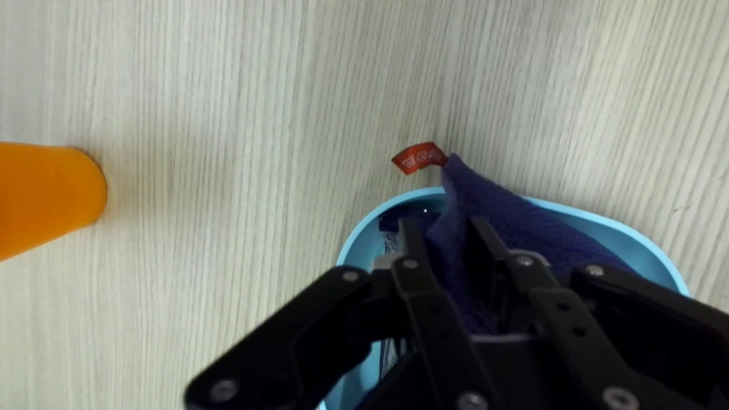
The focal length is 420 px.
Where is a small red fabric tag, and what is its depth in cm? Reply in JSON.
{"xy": [421, 156], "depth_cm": 24.3}
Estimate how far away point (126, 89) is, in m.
0.270
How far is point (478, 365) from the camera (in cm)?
7.7
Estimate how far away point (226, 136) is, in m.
0.264
